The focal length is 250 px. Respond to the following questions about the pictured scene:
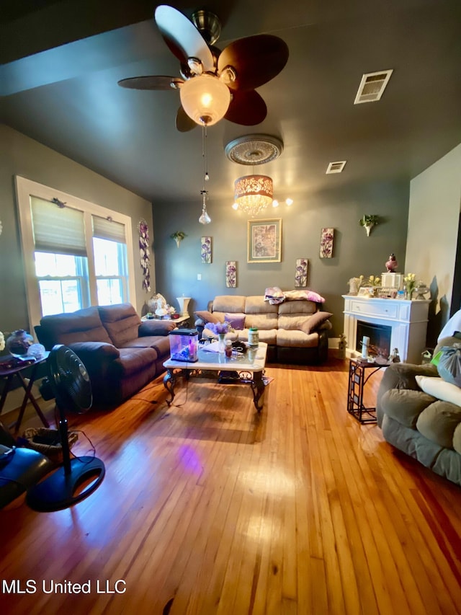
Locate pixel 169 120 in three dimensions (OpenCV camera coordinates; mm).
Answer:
(-539, -1659, 2207)

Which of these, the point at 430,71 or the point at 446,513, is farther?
the point at 430,71

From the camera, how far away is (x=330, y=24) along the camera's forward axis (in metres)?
1.35

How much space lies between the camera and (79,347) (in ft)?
7.97

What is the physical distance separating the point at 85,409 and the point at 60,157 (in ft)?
9.63

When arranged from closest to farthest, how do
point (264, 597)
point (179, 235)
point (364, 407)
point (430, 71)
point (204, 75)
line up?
point (264, 597) < point (204, 75) < point (430, 71) < point (364, 407) < point (179, 235)

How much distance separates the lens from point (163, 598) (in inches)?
40.1

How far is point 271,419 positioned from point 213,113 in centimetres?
234

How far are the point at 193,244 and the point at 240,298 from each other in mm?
1447

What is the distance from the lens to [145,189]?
418 cm

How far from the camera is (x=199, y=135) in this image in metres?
2.45

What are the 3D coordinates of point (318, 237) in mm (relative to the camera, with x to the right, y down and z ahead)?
(1540, -1219, 4348)

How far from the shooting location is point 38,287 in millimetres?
2695

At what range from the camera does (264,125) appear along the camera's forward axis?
7.66 ft

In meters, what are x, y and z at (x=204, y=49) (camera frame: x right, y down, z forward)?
(-0.12, -1.21, 1.17)

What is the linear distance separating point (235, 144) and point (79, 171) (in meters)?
2.07

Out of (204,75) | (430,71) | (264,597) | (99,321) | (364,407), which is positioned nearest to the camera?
(264,597)

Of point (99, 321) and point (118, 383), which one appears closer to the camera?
point (118, 383)

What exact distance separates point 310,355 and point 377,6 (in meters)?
3.38

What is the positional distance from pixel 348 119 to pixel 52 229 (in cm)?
325

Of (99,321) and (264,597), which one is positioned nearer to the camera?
(264,597)

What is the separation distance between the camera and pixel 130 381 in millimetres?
2648

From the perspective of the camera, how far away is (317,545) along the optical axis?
1.21 metres
